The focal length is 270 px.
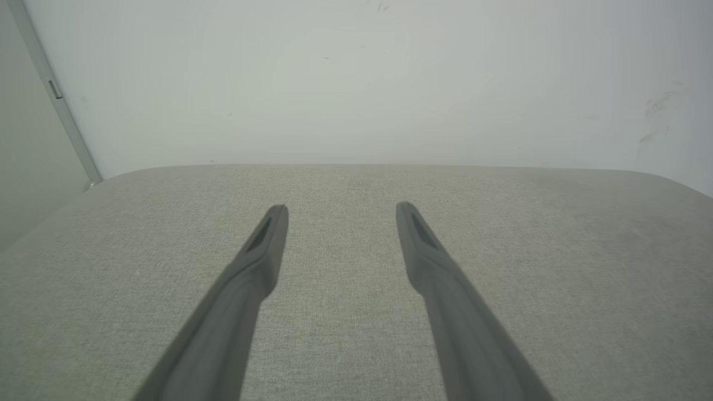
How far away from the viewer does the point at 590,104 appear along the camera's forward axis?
25.24 inches

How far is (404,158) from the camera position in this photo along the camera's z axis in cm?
68.3

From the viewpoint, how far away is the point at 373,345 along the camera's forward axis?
0.20m

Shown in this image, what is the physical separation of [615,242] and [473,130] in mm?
403

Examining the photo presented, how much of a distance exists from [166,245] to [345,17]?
0.50m

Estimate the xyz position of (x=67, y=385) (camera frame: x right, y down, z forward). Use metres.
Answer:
(-0.194, 0.133, 0.168)

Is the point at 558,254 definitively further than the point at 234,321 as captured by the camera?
Yes

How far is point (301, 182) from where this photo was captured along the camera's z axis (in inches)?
16.74

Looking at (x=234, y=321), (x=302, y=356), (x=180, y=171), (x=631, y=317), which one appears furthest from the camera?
(x=180, y=171)

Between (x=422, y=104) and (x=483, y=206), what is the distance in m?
0.33

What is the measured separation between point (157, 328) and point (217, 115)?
1.683 ft

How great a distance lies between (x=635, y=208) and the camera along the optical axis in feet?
1.26

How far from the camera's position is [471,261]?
27.6 centimetres

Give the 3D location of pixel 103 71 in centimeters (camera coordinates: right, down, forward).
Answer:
(-52.9, -24.9, 55.4)

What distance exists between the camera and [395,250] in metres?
0.28

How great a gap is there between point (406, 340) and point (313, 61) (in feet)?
1.77

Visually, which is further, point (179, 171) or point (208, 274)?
point (179, 171)

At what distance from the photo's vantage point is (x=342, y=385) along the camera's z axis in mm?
179

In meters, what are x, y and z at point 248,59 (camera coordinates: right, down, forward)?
(-0.217, -0.268, 0.560)

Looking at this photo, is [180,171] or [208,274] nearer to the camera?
[208,274]

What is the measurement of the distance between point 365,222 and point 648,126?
0.87 m

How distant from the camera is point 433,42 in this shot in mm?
559

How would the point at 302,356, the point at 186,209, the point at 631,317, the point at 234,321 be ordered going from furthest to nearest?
the point at 186,209
the point at 631,317
the point at 302,356
the point at 234,321
